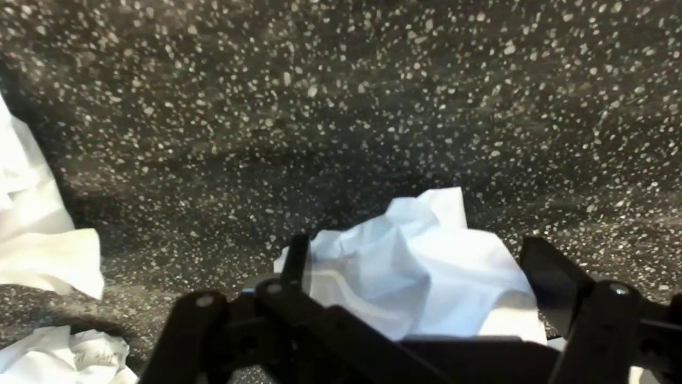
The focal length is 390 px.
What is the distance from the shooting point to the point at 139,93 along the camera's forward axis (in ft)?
0.48

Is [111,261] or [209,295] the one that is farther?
[111,261]

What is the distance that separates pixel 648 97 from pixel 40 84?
0.22 m

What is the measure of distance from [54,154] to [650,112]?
236 millimetres

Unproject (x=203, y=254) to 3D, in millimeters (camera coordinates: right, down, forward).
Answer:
(-74, 32, 209)

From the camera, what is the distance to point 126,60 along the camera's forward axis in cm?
13.7

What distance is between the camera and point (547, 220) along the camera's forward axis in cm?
18.1

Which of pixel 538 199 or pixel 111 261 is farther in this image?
pixel 111 261

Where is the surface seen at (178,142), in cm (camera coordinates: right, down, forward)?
(-6.7, -2.1, 16.0)

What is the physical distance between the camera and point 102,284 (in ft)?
0.56

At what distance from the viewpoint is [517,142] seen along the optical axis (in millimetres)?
153

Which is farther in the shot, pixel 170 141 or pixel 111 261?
pixel 111 261

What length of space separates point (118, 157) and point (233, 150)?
0.05 m

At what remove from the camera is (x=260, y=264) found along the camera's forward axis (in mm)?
213

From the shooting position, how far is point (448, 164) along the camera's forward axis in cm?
16.2

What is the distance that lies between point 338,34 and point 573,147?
0.333ft

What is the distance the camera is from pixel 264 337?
113 millimetres
